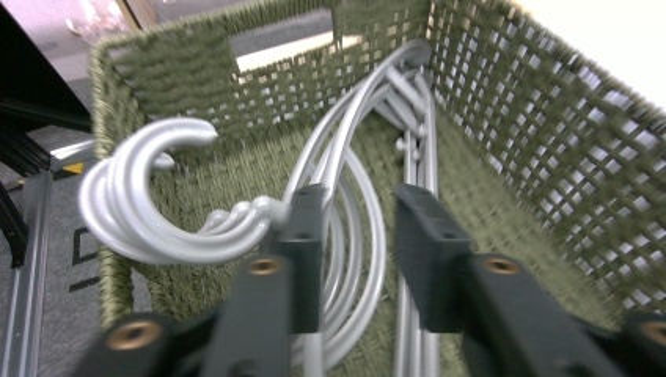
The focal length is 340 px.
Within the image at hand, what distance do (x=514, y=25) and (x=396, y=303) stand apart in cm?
19.4

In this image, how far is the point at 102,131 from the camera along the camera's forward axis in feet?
0.555

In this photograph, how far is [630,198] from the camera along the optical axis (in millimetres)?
182

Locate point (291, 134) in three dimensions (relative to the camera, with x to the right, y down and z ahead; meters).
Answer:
(-0.038, -0.050, 0.312)

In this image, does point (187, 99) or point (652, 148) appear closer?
point (652, 148)

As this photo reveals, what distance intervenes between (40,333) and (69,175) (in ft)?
1.639

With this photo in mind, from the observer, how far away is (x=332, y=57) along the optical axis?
285 millimetres

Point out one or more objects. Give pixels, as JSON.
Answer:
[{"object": "hangers", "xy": [346, 157]}]

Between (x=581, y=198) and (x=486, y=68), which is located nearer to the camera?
(x=581, y=198)

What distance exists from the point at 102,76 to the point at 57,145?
4.101 feet

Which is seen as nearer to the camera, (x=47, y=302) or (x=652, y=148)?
(x=652, y=148)

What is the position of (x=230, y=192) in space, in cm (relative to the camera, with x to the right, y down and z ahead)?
(-8.5, 0.3, 28.3)

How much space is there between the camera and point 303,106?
311 millimetres

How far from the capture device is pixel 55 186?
42.03 inches

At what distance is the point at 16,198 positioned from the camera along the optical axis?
3.387 feet

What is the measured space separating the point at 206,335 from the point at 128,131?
0.599ft

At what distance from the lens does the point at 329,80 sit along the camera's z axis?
0.301 m

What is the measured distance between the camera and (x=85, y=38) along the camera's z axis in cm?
156.9
